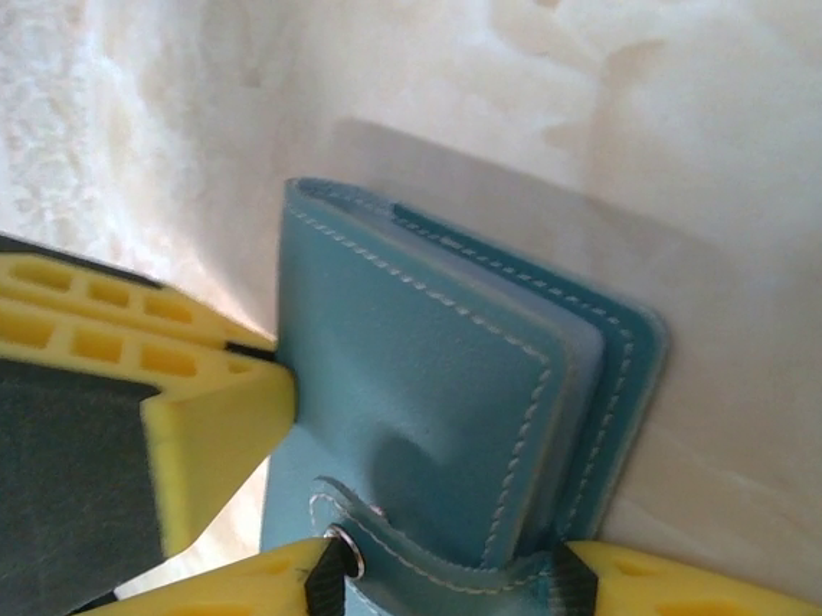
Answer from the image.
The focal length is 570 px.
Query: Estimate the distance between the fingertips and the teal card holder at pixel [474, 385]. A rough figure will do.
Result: 0.03 meters.
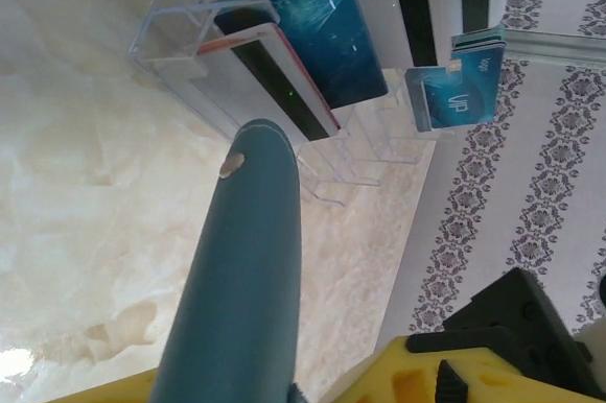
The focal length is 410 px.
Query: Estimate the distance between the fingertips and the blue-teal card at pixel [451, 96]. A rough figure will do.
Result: 0.22 meters.
